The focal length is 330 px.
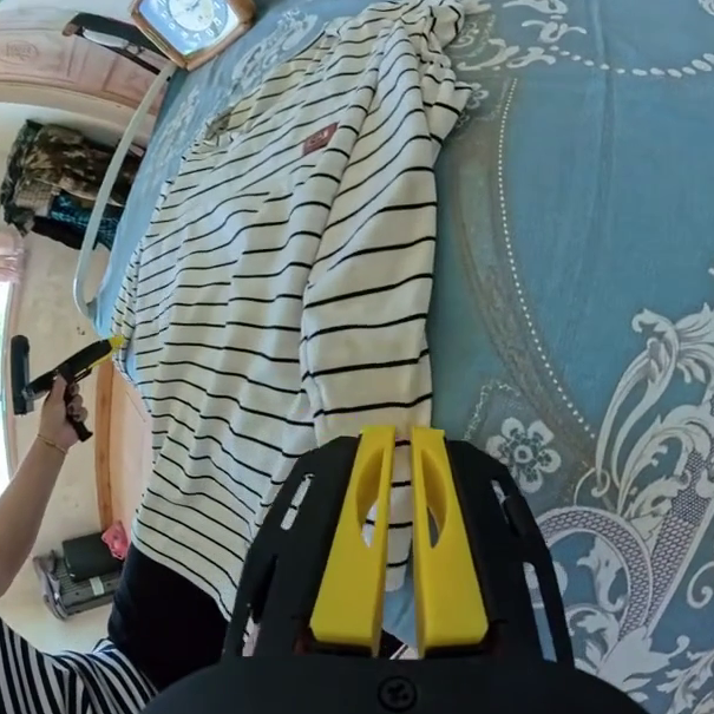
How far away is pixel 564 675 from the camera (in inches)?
1.21

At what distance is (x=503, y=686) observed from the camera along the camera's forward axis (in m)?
0.031

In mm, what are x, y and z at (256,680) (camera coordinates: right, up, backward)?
(-19, -51, -36)

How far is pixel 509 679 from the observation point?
32 mm

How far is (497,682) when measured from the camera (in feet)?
0.105

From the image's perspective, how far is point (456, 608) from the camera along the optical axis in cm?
5.1

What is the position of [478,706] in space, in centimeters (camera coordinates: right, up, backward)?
(1.8, -5.2, -2.9)

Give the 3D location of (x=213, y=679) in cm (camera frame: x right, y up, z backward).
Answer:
(-2.7, -5.2, -3.6)

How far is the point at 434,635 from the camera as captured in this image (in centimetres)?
4.7

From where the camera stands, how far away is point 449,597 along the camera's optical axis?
5.4 cm

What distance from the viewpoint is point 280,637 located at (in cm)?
4.8

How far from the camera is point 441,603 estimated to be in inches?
2.07
